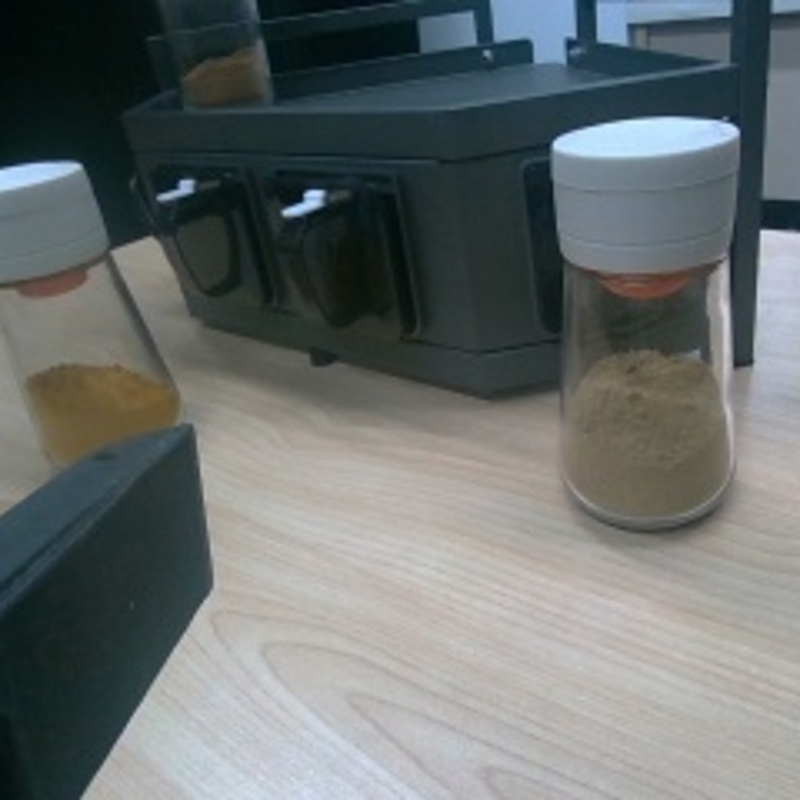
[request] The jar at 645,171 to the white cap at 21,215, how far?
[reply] About 25.6 cm
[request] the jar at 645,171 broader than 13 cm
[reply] Nope
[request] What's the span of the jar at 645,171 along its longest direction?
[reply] About 14.9 cm
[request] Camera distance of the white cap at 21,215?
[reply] About 30.1 cm
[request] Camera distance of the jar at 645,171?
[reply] About 22.0 cm
